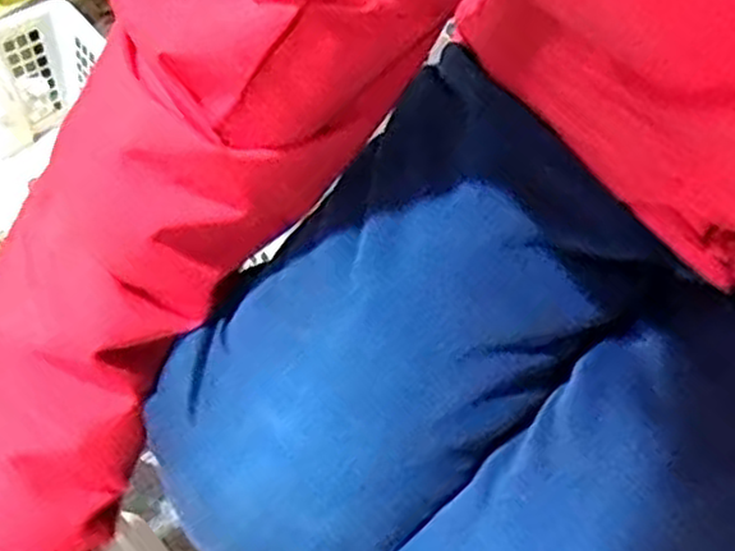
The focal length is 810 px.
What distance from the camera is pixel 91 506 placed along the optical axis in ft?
1.237

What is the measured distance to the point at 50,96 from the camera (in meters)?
0.925

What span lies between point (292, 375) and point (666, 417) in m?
0.148

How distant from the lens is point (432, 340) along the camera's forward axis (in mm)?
337

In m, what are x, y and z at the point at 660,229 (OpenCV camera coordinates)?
(0.140, -0.023, 0.408)

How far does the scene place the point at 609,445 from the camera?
332 millimetres

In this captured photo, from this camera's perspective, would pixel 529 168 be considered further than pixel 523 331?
Yes

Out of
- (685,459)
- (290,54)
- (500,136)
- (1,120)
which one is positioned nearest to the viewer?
(290,54)

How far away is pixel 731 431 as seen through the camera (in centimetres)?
32.5

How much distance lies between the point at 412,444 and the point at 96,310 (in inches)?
5.49

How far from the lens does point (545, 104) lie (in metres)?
0.401

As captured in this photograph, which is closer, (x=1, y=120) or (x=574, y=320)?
(x=574, y=320)

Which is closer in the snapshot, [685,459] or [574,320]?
[685,459]

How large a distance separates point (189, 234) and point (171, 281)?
0.024m

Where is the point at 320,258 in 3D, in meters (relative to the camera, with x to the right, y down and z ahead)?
(-0.021, -0.008, 0.352)

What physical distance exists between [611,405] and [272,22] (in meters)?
0.209

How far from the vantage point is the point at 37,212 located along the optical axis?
1.147 feet

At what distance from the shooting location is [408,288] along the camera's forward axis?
341mm

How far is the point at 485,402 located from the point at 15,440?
20.2cm

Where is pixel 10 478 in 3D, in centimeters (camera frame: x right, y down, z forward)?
(-15.5, 8.8, 34.8)

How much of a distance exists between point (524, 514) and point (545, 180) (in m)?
0.167

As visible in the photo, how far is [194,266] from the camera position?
0.339 metres

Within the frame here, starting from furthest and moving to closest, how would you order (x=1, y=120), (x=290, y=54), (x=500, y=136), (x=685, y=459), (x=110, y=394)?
(x=1, y=120), (x=500, y=136), (x=110, y=394), (x=685, y=459), (x=290, y=54)
